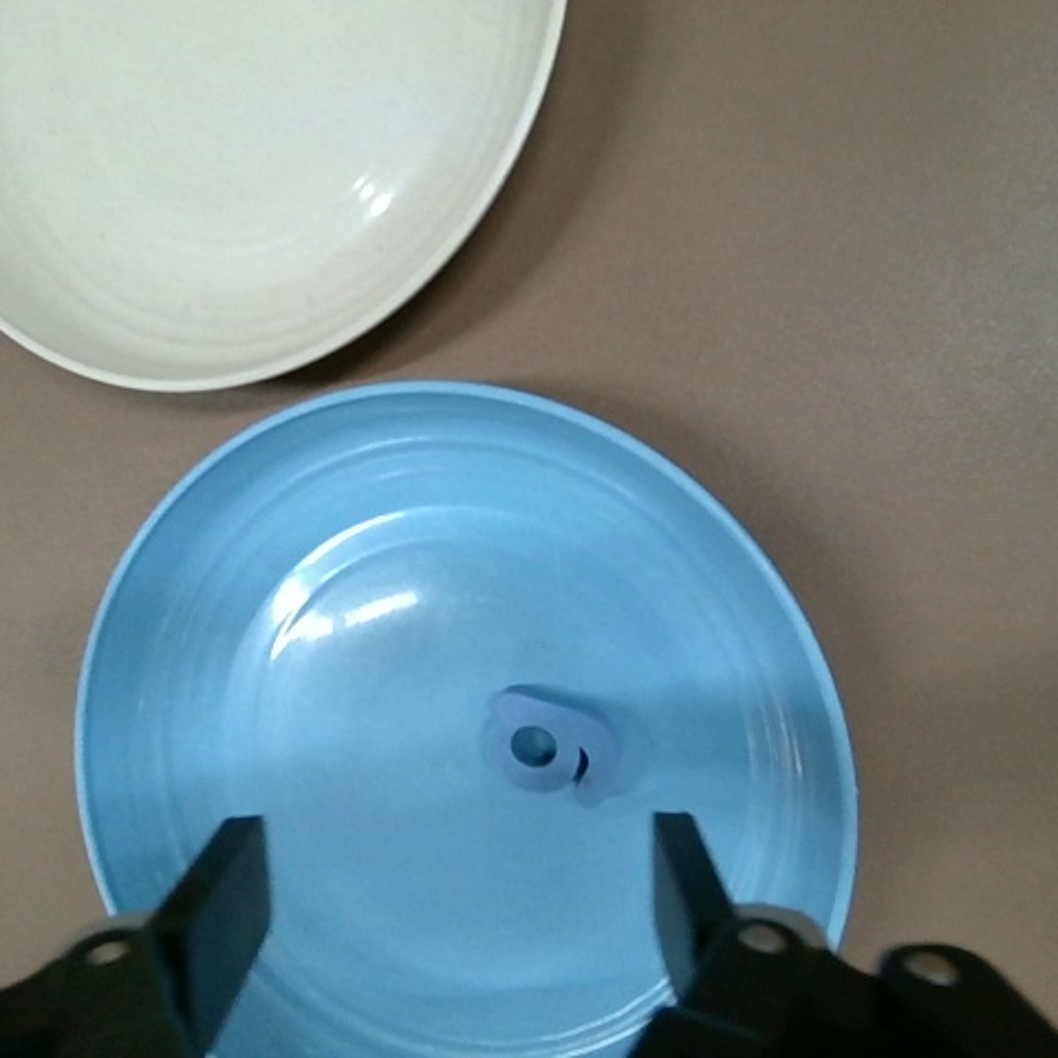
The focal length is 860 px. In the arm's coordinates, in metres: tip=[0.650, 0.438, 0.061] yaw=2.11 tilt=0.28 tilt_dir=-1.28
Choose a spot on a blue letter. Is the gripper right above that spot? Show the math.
Blue letter: pixel (547, 743)
Going straight down, the gripper lands at: (522, 767)
Offset right in the image ≈ 0.005 m
Offset up in the image ≈ 0.005 m
Image right, in the arm's axes = (cos(yaw), sin(yaw)) = (cos(2.11), sin(2.11)) = (-0.513, 0.858)
Image up, in the arm's axes = (-sin(yaw), cos(yaw)) = (-0.858, -0.513)
Move = offset right * image right + offset up * image up = 0.005 * (-0.513, 0.858) + 0.005 * (-0.858, -0.513) = (-0.007, 0.002) m
New position = tip + move = (0.650, 0.438) + (-0.007, 0.002) = (0.643, 0.440) m
Distance to move = sqrt((-0.007)^2 + 0.002^2) = 0.007 m
Lined up (within 0.02 m)? 0.007 < 0.02, so yes
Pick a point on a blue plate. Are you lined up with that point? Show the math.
Blue plate: pixel (247, 664)
Going straight down, the gripper lands at: (522, 767)
Offset right in the image ≈ -0.081 m
Offset up in the image ≈ 0.020 m
Image right, in the arm's axes = (cos(yaw), sin(yaw)) = (cos(2.11), sin(2.11)) = (-0.513, 0.858)
Image up, in the arm's axes = (-sin(yaw), cos(yaw)) = (-0.858, -0.513)
Move = offset right * image right + offset up * image up = -0.081 * (-0.513, 0.858) + 0.020 * (-0.858, -0.513) = (0.024, -0.080) m
New position = tip + move = (0.650, 0.438) + (0.024, -0.080) = (0.674, 0.358) m
Distance to move = sqrt(0.024^2 + (-0.080)^2) = 0.084 m
Lined up (within 0.02 m)? 0.084 >= 0.02, so no
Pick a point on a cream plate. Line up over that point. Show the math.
Cream plate: pixel (203, 157)
Going straight down, the gripper lands at: (522, 767)
Offset right in the image ≈ -0.091 m
Offset up in the image ≈ 0.161 m
Image right, in the arm's axes = (cos(yaw), sin(yaw)) = (cos(2.11), sin(2.11)) = (-0.513, 0.858)
Image up, in the arm's axes = (-sin(yaw), cos(yaw)) = (-0.858, -0.513)
Move = offset right * image right + offset up * image up = -0.091 * (-0.513, 0.858) + 0.161 * (-0.858, -0.513) = (-0.091, -0.161) m
New position = tip + move = (0.650, 0.438) + (-0.091, -0.161) = (0.559, 0.277) m
Distance to move = sqrt((-0.091)^2 + (-0.161)^2) = 0.185 m
Lined up already (within 0.02 m)? 0.185 >= 0.02, so no
